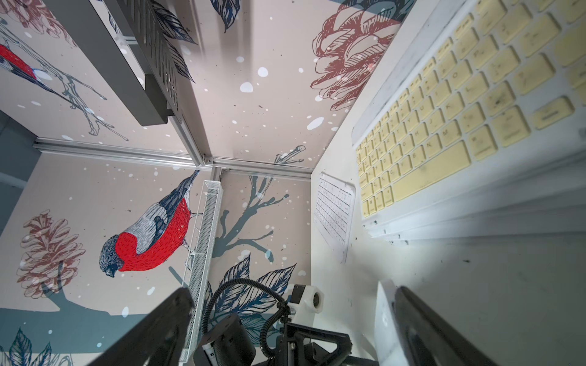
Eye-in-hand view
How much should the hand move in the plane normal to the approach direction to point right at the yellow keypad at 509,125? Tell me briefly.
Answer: The gripper should go 12.6 cm right and 6.1 cm up.
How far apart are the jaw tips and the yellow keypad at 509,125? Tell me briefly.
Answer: The gap is 15.2 cm.
